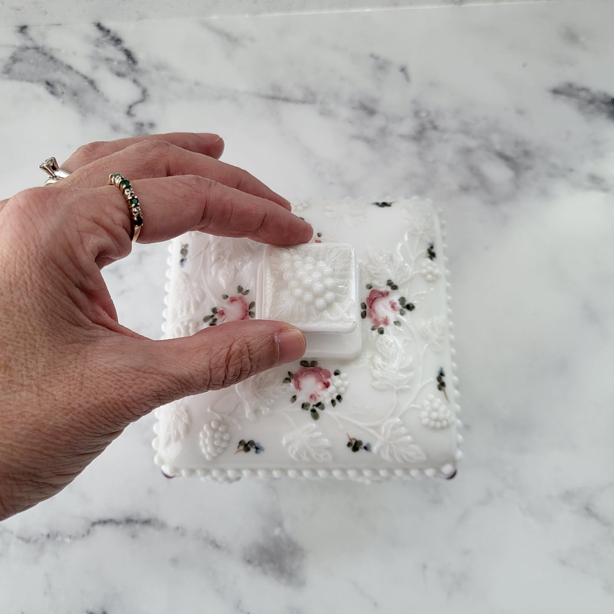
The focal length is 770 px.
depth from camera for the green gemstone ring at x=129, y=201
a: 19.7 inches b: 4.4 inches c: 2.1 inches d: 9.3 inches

d: 9.3 inches

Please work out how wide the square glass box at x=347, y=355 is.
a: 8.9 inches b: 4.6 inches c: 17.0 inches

b: 4.6 inches

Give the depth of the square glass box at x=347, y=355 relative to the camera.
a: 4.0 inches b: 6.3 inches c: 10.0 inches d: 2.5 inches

c: 10.0 inches

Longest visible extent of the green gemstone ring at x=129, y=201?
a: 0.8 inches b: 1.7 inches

a: 0.8 inches

